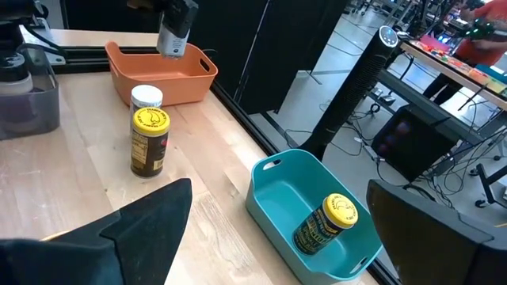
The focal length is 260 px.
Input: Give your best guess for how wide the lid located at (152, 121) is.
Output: 4.6 cm
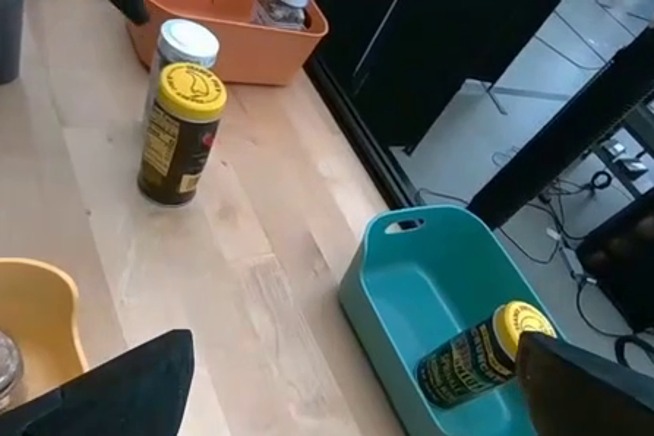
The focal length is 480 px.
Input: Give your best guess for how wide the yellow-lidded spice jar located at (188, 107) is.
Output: 4.8 cm
